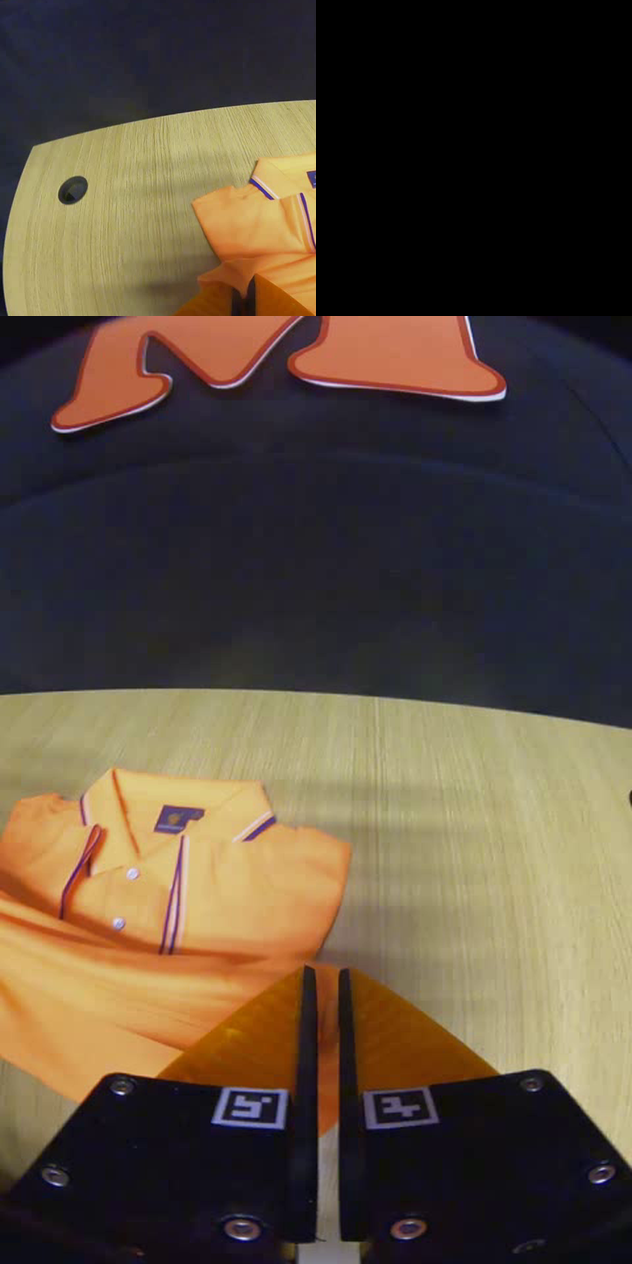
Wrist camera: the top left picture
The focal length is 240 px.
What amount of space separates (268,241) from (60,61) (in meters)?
0.399

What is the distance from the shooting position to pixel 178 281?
24.3cm

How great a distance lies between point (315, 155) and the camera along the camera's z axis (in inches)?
11.76

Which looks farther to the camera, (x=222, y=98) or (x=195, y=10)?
(x=222, y=98)

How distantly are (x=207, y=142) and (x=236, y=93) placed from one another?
0.110 m

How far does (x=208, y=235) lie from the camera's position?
0.881 feet

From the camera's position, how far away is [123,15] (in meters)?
0.252

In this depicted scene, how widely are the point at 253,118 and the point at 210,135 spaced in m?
0.089

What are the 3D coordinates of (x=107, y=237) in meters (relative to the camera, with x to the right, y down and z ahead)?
(-0.078, 0.119, 0.310)

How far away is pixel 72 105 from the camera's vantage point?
1.274 ft

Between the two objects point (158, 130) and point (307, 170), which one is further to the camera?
point (158, 130)

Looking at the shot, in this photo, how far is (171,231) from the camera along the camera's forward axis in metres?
0.291

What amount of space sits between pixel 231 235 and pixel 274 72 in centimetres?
29.0

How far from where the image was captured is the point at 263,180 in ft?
0.968

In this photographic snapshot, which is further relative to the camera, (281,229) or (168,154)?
(168,154)

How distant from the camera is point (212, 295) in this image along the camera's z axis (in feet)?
0.351

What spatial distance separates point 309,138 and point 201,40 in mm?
253

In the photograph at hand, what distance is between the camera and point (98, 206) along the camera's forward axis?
351mm

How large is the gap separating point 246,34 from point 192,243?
0.322m

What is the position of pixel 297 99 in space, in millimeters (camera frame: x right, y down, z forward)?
(252, -135, 380)

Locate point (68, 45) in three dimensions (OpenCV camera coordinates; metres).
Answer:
(-0.142, -0.176, 0.284)
